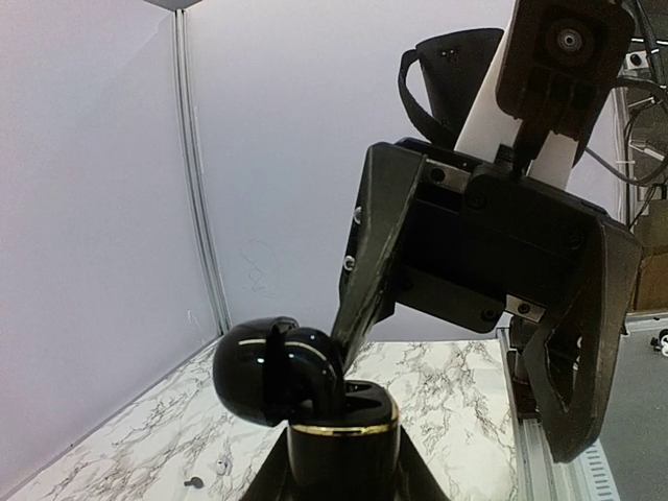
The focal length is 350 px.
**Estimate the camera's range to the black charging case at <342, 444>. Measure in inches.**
approximately 2.5in

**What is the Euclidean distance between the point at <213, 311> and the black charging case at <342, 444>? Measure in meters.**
approximately 0.964m

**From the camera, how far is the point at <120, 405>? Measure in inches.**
approximately 24.1in

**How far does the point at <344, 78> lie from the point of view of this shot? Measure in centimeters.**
approximately 70.1cm

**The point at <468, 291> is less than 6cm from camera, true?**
no

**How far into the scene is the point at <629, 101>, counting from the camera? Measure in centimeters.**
approximately 49.4cm

